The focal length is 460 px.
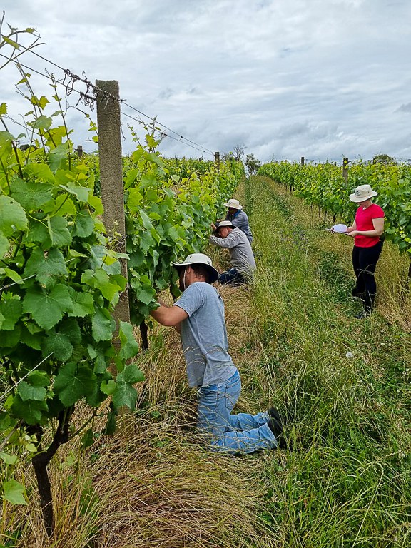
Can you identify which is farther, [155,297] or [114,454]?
[155,297]

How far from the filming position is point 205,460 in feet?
8.59

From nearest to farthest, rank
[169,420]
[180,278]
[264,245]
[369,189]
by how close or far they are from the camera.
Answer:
1. [169,420]
2. [180,278]
3. [369,189]
4. [264,245]

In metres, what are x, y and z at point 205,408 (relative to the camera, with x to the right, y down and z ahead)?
(0.00, 0.90, 3.10)

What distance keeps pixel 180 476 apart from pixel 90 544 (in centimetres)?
57

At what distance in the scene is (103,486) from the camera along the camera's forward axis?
229 cm

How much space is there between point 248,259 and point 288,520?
4.26 m

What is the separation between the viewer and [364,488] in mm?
2424

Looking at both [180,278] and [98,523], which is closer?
[98,523]

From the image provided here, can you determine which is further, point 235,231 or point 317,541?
point 235,231

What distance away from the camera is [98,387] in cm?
183

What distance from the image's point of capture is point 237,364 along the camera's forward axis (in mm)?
4031

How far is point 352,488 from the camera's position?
7.93 feet

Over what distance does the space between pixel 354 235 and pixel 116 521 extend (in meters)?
4.45

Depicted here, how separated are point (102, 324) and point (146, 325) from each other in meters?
2.23

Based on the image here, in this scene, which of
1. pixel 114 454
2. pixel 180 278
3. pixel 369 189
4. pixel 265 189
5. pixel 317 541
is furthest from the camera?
pixel 265 189

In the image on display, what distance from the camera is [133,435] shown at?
2.73 meters

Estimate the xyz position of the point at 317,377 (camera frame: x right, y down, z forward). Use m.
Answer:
(0.83, 0.76, 3.40)

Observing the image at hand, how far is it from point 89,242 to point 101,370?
49 cm

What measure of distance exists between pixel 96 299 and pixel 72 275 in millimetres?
133

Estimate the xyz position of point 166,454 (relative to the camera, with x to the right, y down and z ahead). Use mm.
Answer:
(-217, 1007, 2586)

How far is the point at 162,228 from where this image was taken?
329 centimetres

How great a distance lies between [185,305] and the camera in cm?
300
